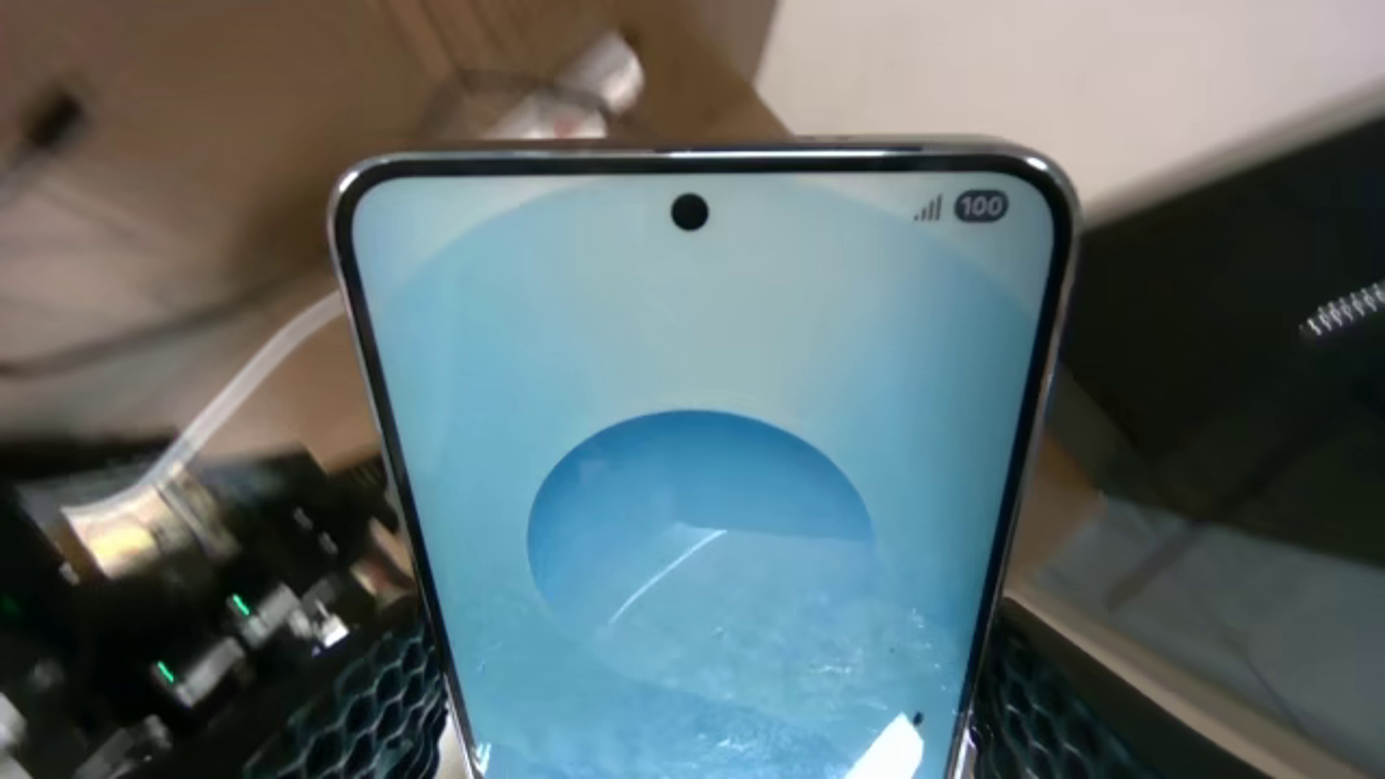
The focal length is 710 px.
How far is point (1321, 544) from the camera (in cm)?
83.3
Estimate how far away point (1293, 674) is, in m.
1.291
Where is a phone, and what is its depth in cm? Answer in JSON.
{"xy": [708, 342], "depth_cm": 7.0}
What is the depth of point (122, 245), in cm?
37.8
